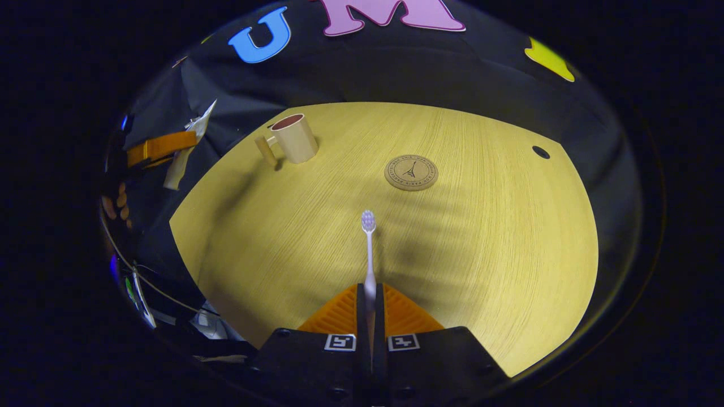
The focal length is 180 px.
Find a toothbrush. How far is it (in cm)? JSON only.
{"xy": [368, 216], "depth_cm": 17.9}
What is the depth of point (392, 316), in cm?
8.9
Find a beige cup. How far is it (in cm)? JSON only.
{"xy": [292, 134], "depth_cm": 31.1}
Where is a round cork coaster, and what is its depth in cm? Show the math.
Pixel: (410, 171)
Opposite edges: (384, 172), (438, 172)
Size in pixels = 438 − 384 = 54 px
Real size ≈ 9.4 cm
Depth = focal length × real size ÷ size in pixels = 180 × 9.4 ÷ 54 = 31.3 cm
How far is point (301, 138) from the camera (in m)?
0.329
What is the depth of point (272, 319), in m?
0.187
